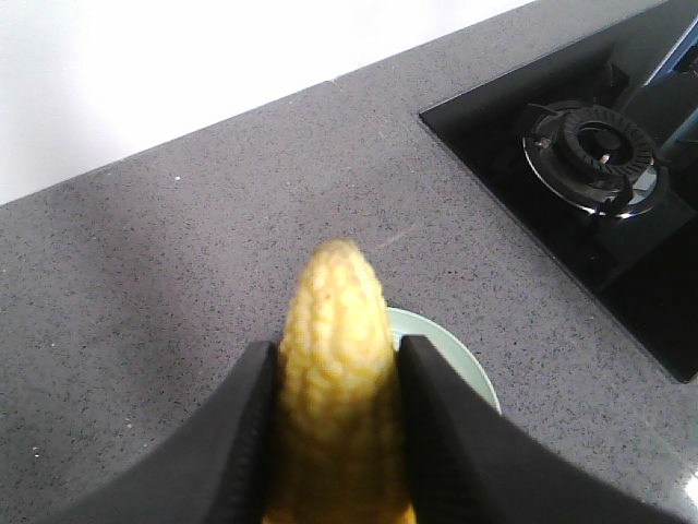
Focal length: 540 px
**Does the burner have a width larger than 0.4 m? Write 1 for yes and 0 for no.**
0

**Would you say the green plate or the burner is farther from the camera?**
the burner

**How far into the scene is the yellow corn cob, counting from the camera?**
0.102 m

